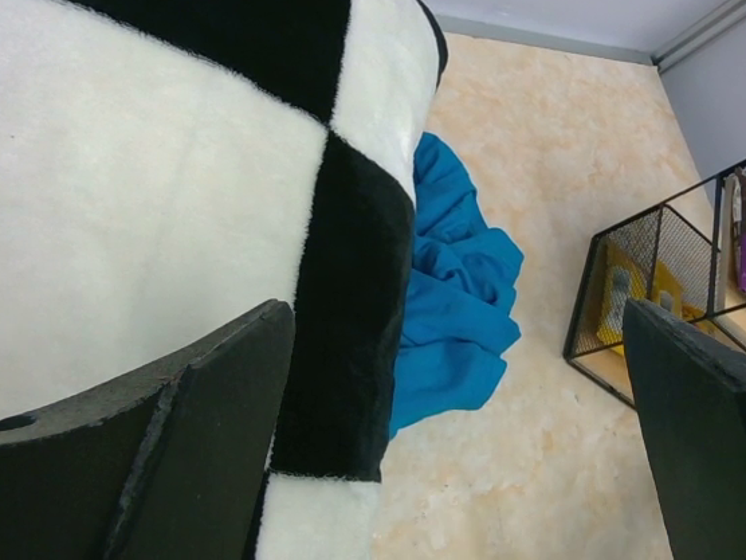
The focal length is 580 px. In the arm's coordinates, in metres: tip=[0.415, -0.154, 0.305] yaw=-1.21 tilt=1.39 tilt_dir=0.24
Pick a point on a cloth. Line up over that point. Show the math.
Cloth: at (460, 328)
Spot straight below the gripper: (309, 392)
Error right in the image: about 0.155 m
Error up in the image: about 0.091 m
Image right, in the arm's axes = (cos(yaw), sin(yaw)) = (cos(-1.21), sin(-1.21)) = (0.353, -0.936)
Image up, in the arm's axes = (-sin(yaw), cos(yaw)) = (0.936, 0.353)
Move = error right * image right + error up * image up = 0.155 * (0.353, -0.936) + 0.091 * (0.936, 0.353) = (0.140, -0.113) m
Target = tip + move = (0.415, -0.154) + (0.140, -0.113) = (0.555, -0.267) m
Length of the move = sqrt(0.140^2 + (-0.113)^2) = 0.180 m
Lined up before the move (within 0.02 m)? 0.180 >= 0.02, so no
